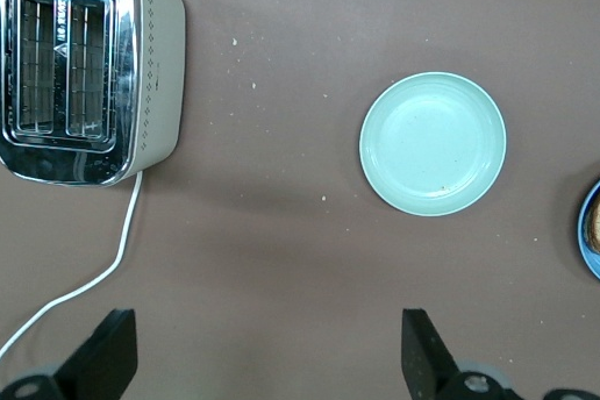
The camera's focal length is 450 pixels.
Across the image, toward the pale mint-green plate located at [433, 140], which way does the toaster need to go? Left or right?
Right

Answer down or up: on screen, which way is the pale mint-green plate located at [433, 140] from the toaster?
Down

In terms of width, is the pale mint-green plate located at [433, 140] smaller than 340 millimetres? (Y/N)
Y

